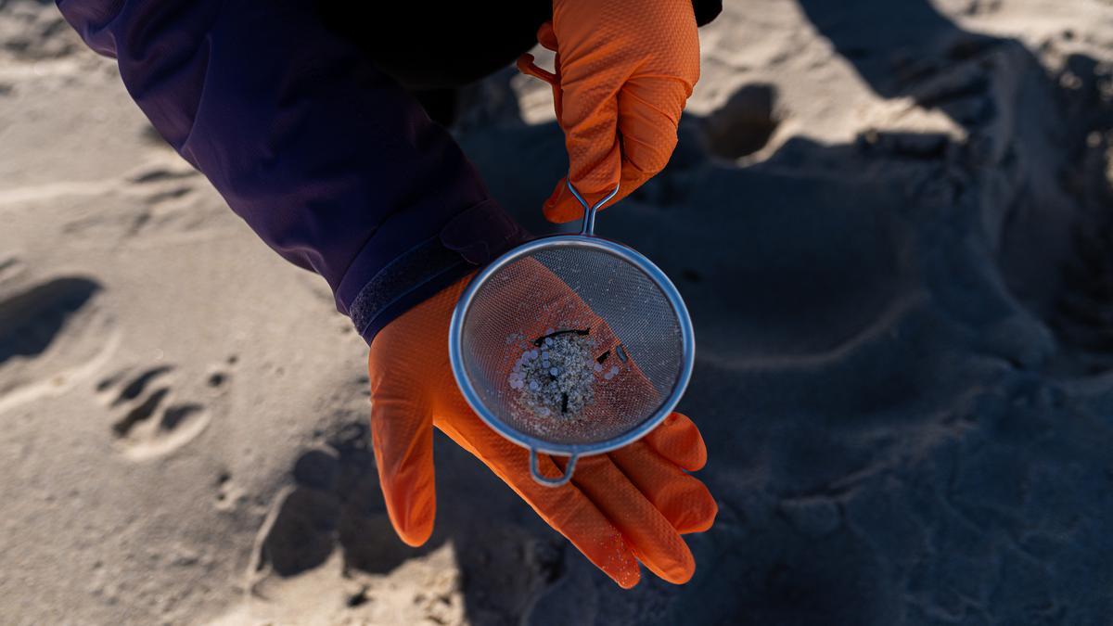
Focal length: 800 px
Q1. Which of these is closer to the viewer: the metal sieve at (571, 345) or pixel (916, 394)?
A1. Should be the metal sieve at (571, 345).

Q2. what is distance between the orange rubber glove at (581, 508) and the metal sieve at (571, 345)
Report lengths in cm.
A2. The distance is about 9cm.

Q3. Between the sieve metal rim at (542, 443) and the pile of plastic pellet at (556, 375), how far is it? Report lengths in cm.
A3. They're about 6cm apart.

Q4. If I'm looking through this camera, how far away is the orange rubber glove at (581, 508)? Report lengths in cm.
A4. Roughly 41cm from the viewpoint.

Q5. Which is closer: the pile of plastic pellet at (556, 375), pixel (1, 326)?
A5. The pile of plastic pellet at (556, 375) is closer to the camera.

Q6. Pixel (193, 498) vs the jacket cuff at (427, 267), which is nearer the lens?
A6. That's the jacket cuff at (427, 267).

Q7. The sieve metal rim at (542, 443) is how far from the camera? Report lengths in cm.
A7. Roughly 40cm from the viewpoint.

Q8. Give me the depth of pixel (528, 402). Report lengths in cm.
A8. Roughly 44cm.

